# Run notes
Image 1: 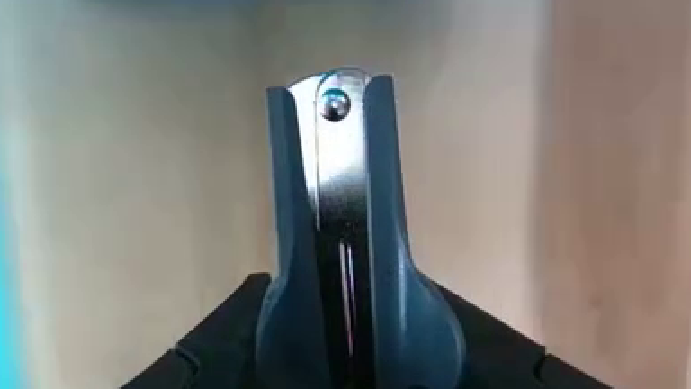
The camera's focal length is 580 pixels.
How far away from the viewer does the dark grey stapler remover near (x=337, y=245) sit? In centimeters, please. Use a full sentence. The z-distance from the camera to the dark grey stapler remover near (x=337, y=245) is 8.6 cm.
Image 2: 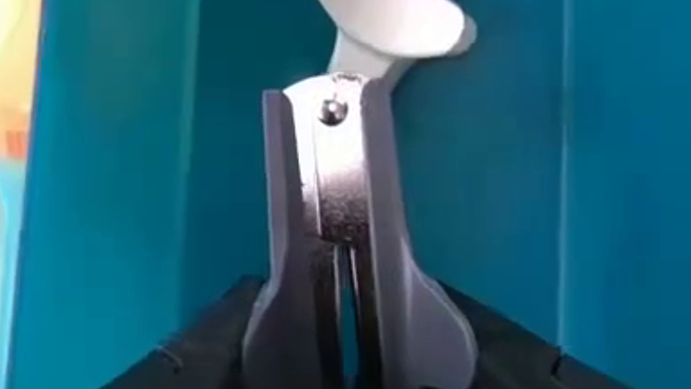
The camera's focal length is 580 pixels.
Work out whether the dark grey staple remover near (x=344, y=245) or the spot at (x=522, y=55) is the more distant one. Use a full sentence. Comparing the dark grey staple remover near (x=344, y=245) with the spot at (x=522, y=55), the object at greater depth is the spot at (x=522, y=55).
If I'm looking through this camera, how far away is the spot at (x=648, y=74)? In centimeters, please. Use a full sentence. The spot at (x=648, y=74) is at a depth of 12.7 cm.
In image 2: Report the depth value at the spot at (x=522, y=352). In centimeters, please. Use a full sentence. From where the picture was taken, the spot at (x=522, y=352) is about 7.7 cm away.
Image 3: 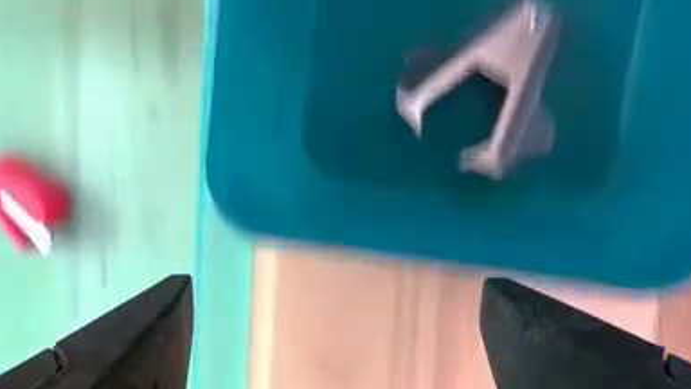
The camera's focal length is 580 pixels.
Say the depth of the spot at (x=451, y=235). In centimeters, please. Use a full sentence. The distance between the lens and the spot at (x=451, y=235) is 16.8 cm.
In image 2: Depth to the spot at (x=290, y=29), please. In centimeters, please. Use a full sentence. The camera sees the spot at (x=290, y=29) at a depth of 17.5 cm.
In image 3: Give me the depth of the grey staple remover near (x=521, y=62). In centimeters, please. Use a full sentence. From where the picture was taken, the grey staple remover near (x=521, y=62) is about 18.6 cm away.
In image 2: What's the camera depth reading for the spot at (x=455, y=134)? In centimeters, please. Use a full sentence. The spot at (x=455, y=134) appears at a camera distance of 16.8 cm.
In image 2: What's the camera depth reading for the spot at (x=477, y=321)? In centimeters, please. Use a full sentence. The range from the camera to the spot at (x=477, y=321) is 8.7 cm.
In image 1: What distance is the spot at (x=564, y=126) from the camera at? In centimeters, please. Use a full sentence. From the lens, the spot at (x=564, y=126) is about 15.1 cm away.
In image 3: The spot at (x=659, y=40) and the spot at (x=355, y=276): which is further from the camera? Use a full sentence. Of the spot at (x=659, y=40) and the spot at (x=355, y=276), the camera is farther from the spot at (x=355, y=276).
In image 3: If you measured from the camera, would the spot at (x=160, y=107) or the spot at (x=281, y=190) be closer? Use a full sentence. Comparing the spot at (x=160, y=107) with the spot at (x=281, y=190), the nearer to the camera is the spot at (x=281, y=190).
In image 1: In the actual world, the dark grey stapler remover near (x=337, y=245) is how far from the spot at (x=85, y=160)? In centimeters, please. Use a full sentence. A straight line from the dark grey stapler remover near (x=337, y=245) to the spot at (x=85, y=160) would be 10.0 cm long.
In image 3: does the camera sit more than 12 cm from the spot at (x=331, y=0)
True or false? True
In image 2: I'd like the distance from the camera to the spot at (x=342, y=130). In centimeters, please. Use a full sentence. From the lens, the spot at (x=342, y=130) is about 9.5 cm away.
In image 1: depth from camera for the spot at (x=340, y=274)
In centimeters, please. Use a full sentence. The camera depth at the spot at (x=340, y=274) is 8.6 cm.
